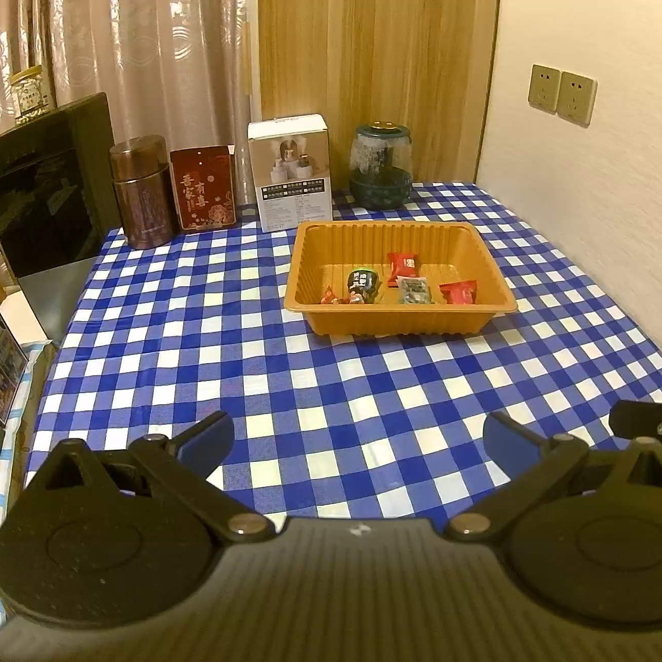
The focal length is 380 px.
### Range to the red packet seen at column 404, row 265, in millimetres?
546 mm

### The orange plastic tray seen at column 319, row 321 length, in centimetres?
27 cm

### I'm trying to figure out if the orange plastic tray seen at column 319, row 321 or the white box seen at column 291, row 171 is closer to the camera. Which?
the orange plastic tray

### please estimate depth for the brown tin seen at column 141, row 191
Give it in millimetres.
549 mm

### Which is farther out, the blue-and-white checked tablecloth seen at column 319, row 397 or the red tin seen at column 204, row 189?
the red tin

